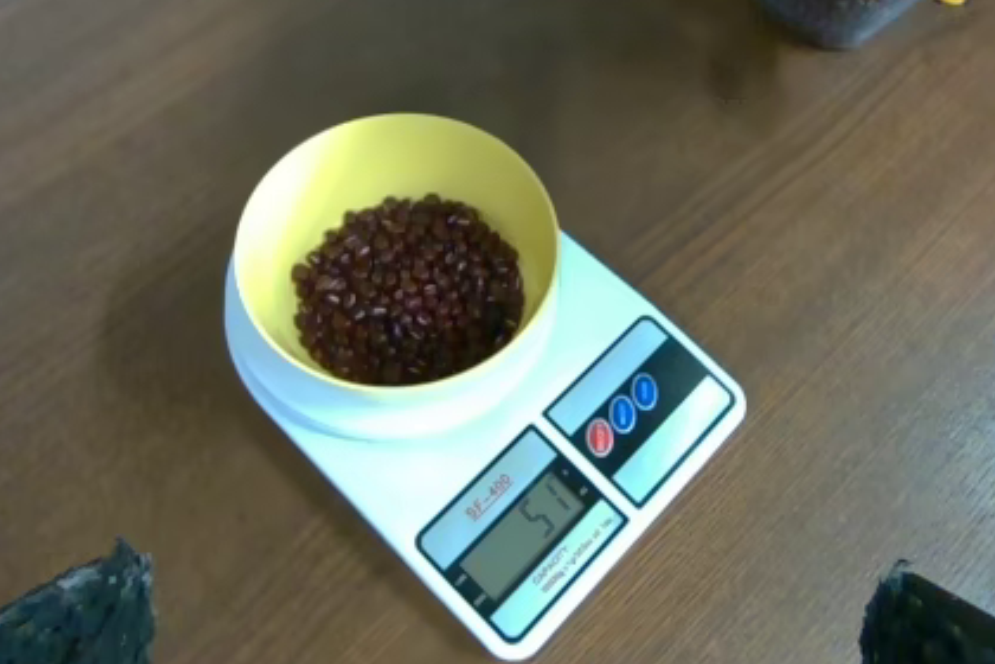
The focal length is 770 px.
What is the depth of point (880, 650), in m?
0.098
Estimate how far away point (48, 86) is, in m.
0.424
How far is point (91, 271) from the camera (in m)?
0.372
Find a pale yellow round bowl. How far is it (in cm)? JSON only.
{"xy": [389, 155], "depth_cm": 32.1}
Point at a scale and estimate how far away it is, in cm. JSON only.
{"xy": [510, 501], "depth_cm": 30.8}
